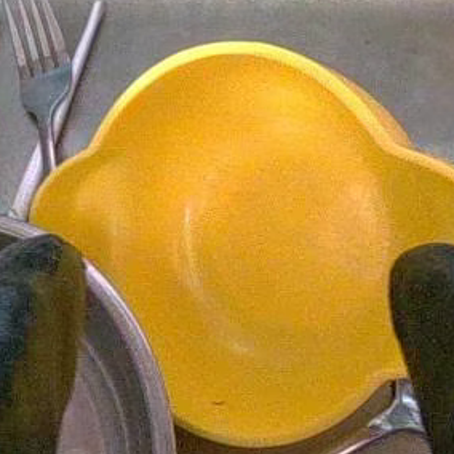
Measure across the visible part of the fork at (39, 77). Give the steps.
Real size ≈ 2.0 cm
Endpoints: (20, 81), (70, 71)
Size in the image = sqrt((70 - 20)^2 + (81 - 71)^2) = 51 px
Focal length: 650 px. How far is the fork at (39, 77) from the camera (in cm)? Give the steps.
Depth = focal length * real size / size in the image = 650 * 2.0 / 51 = 25.5 cm
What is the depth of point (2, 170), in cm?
24.4
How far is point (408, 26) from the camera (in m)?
0.250
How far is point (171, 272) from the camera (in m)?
0.198
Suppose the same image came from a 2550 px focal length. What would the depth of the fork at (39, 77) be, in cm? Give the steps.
Depth = focal length * real size / size in the image = 2550 * 2.0 / 51 = 100.0 cm
